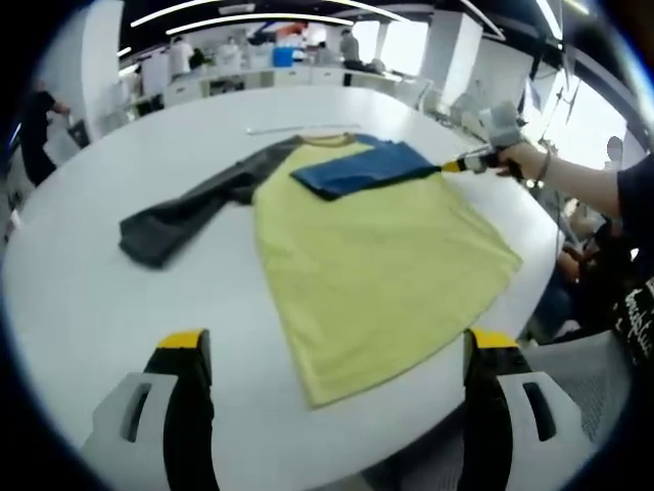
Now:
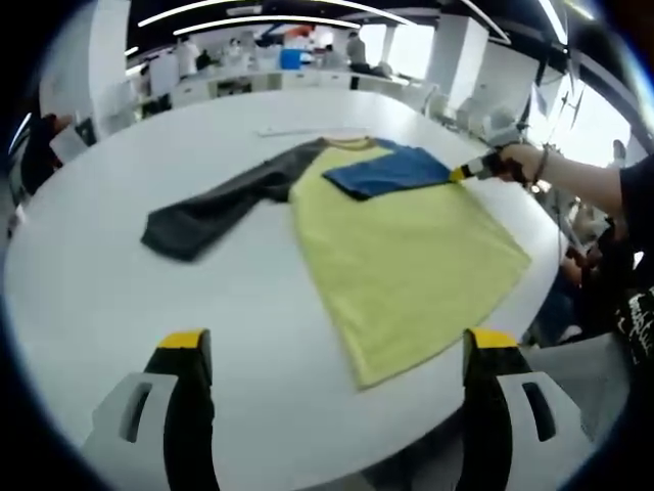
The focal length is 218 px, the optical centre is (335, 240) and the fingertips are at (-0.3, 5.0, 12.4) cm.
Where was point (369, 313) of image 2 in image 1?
[327, 324]
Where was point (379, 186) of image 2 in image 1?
[351, 184]
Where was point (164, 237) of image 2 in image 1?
[135, 243]
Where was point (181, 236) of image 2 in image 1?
[150, 242]
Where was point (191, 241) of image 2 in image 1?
[159, 247]
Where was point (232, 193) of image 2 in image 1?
[198, 197]
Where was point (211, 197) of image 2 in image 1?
[178, 202]
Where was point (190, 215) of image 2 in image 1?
[160, 220]
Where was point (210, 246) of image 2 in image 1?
[179, 251]
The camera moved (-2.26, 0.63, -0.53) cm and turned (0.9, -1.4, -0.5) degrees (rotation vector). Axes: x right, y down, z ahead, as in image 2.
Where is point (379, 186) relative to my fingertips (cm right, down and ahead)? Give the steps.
Same point in image 1: (351, 184)
Lens distortion: too large to triangulate
Depth by eye ≈ 33.1 cm
Right of the camera ≈ 7.0 cm
Down from the camera ≈ -8.5 cm
Offset = (right, down, depth) - fingertips = (7.0, -8.5, 33.1) - (-0.3, 5.0, 12.4) = (7.3, -13.5, 20.7) cm
Would closing now pinch that exact spot? no
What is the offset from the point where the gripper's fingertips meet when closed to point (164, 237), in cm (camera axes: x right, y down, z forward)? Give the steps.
Same point in image 1: (135, 243)
Lens distortion: too large to triangulate
Depth by eye ≈ 20.5 cm
Right of the camera ≈ -20.9 cm
Down from the camera ≈ -0.3 cm
Offset = (right, down, depth) - fingertips = (-20.9, -0.3, 20.5) - (-0.3, 5.0, 12.4) = (-20.6, -5.3, 8.1) cm
Would closing now pinch that exact spot? no
